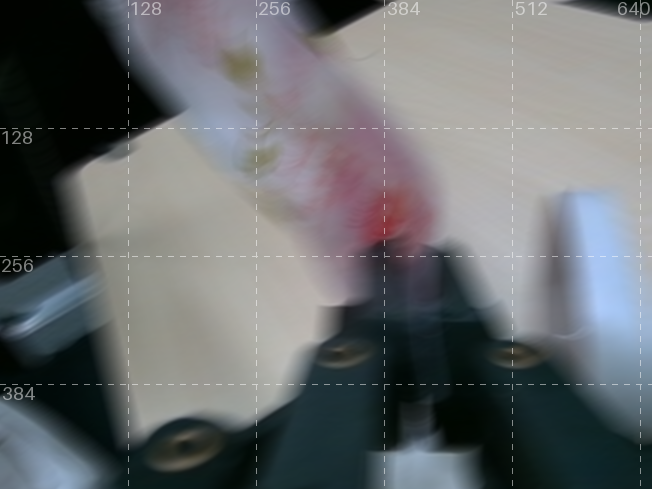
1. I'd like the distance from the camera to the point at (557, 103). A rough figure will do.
Approx. 423 mm
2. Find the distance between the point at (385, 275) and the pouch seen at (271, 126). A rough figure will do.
Approx. 81 mm
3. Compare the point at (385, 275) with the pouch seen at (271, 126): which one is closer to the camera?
The point at (385, 275)
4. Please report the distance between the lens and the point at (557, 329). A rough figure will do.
Approx. 155 mm
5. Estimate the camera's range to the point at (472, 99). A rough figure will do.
Approx. 468 mm
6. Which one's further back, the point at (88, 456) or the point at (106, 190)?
The point at (106, 190)
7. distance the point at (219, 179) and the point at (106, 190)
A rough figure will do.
Approx. 149 mm
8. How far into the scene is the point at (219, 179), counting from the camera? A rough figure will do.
Approx. 503 mm
